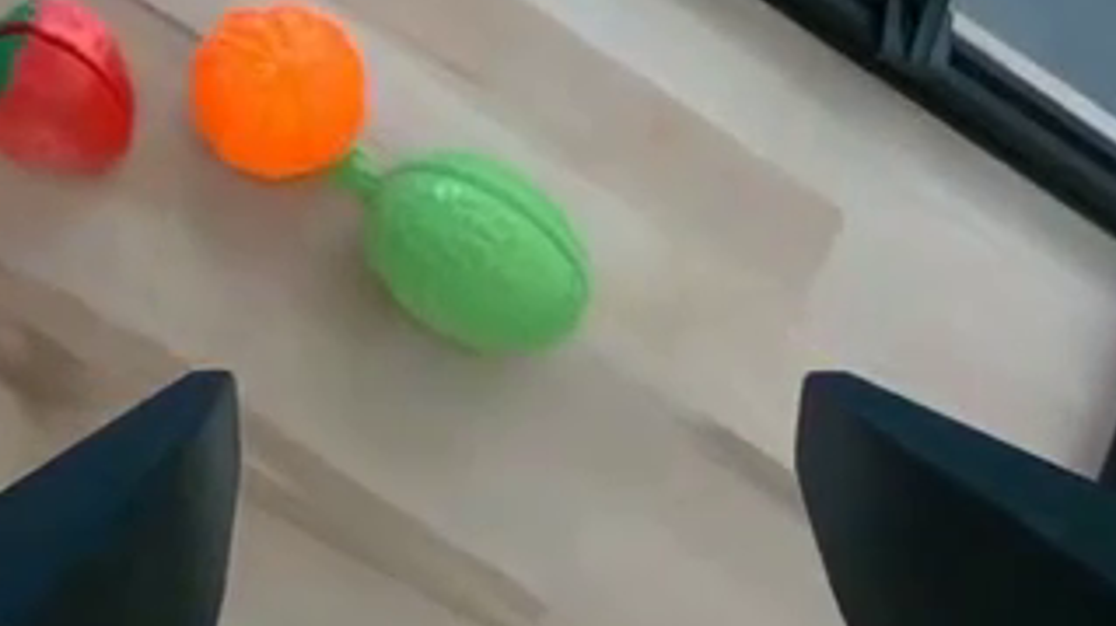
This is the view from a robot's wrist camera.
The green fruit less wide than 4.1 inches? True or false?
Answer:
true
